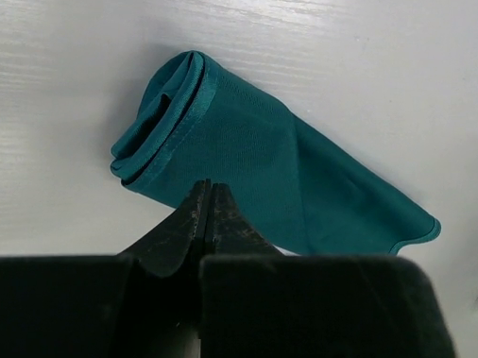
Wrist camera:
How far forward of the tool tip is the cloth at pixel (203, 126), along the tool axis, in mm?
~46 mm

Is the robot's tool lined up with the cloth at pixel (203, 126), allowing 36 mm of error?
yes

